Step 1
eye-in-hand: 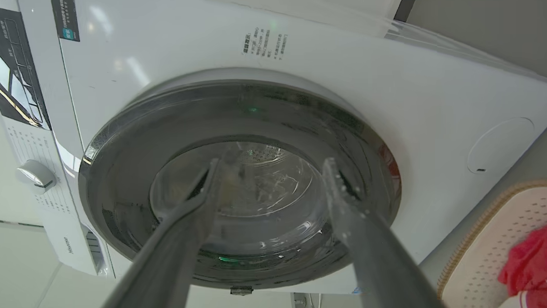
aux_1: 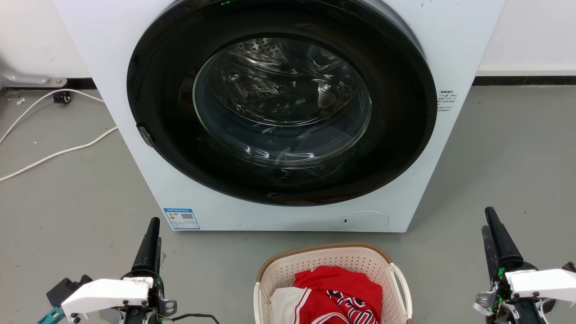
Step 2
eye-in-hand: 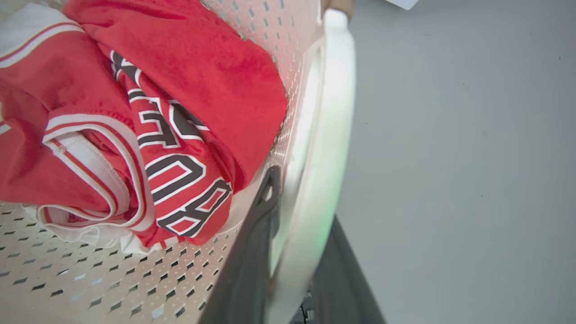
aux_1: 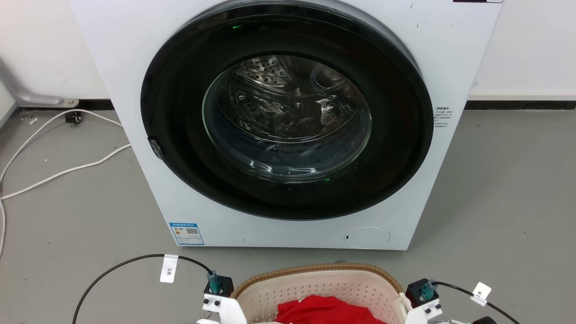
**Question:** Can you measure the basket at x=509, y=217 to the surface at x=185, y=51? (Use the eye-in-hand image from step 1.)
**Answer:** around 19.5 inches

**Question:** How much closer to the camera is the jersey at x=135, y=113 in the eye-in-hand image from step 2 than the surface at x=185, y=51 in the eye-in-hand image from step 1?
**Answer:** 5.6 inches

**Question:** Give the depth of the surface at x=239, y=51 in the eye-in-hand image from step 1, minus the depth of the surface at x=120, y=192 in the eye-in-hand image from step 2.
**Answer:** 4.8 inches

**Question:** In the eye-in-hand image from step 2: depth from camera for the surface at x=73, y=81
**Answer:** around 6.1 inches

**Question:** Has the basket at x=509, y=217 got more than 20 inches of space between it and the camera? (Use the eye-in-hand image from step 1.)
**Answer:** no

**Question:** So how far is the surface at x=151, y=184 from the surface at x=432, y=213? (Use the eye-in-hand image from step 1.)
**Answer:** around 20.7 inches

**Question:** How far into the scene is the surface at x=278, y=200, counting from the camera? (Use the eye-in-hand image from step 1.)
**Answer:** around 21.0 inches

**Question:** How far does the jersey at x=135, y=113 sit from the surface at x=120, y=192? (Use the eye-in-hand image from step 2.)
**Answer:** around 2.7 inches

